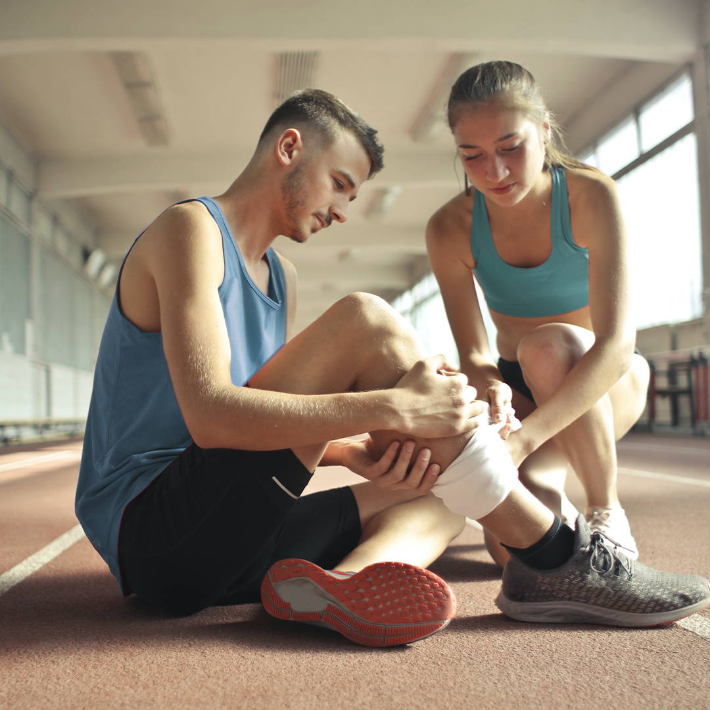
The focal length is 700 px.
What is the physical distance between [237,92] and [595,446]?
878 centimetres

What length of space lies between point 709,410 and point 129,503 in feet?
27.1

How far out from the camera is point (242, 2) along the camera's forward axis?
23.2 feet

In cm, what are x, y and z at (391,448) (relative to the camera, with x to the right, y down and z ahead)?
(7, 17, 129)

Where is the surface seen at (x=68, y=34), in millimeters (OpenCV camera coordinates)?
(-2775, -3099, 6812)

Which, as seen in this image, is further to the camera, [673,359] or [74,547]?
[673,359]

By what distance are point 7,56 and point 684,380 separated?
30.4 ft

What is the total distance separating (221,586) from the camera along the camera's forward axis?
1.36 meters

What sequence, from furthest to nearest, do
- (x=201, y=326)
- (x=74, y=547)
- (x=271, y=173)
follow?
1. (x=74, y=547)
2. (x=271, y=173)
3. (x=201, y=326)

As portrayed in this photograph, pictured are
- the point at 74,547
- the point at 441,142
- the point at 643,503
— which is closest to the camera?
the point at 74,547

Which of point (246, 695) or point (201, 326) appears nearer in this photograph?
point (246, 695)

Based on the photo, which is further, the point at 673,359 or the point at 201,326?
the point at 673,359

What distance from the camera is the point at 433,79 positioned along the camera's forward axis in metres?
9.23

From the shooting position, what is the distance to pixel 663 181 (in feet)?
28.9

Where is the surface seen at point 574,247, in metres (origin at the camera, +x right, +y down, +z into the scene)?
(0.62, -0.30, 1.97)

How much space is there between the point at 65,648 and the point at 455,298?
1375 millimetres

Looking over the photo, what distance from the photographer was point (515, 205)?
2.02 meters

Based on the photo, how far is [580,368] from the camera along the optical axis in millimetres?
1617

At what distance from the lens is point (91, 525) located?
4.68 feet

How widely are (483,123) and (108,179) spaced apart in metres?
10.4

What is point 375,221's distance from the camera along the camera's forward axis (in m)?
15.2

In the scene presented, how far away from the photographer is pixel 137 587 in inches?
55.2

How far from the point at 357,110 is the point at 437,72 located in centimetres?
137
